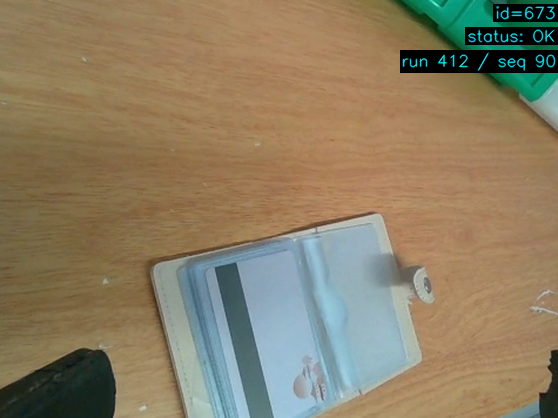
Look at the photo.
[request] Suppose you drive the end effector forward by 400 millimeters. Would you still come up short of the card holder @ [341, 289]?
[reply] no
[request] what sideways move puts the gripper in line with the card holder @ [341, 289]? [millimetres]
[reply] 7 millimeters to the right
